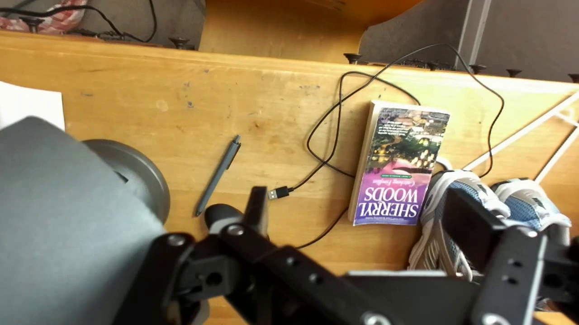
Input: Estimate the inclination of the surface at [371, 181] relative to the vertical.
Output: roughly 79°
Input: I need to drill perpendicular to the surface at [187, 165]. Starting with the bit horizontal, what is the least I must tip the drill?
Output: roughly 90°
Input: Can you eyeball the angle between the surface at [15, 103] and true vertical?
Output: roughly 86°
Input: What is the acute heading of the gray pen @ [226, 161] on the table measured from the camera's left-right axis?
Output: roughly 59°
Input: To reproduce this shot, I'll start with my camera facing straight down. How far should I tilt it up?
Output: roughly 20°
